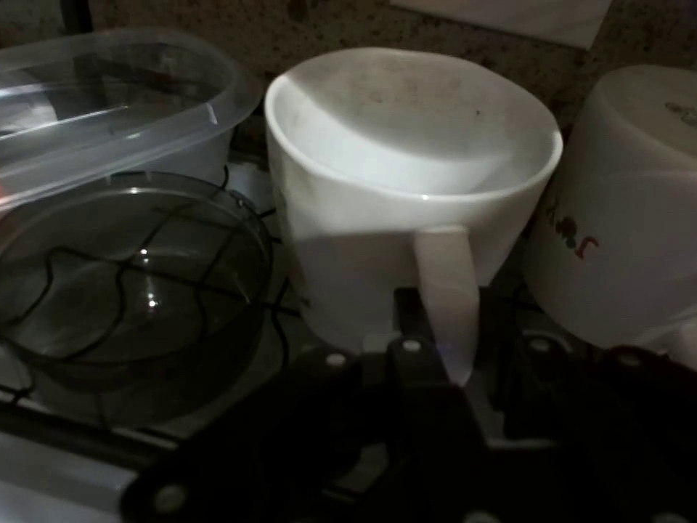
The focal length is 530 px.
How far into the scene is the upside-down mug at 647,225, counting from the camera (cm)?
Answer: 20.6 cm
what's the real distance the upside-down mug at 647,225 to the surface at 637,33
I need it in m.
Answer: 0.140 m
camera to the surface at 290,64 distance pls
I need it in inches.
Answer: 13.4 in
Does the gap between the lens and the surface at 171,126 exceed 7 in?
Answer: Yep
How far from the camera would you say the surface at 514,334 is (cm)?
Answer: 13.6 cm
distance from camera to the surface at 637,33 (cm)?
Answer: 28.6 cm
